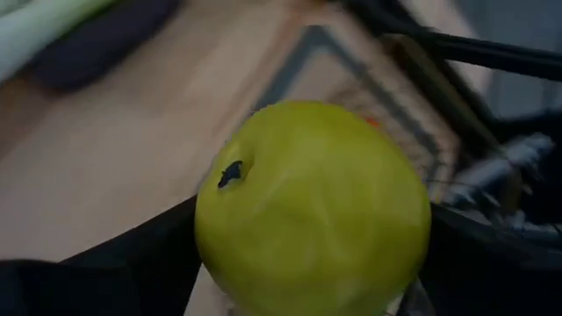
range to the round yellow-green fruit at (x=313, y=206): 0.075 meters
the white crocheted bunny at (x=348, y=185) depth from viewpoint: not in this picture
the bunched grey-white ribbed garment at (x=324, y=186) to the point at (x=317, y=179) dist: not in this picture
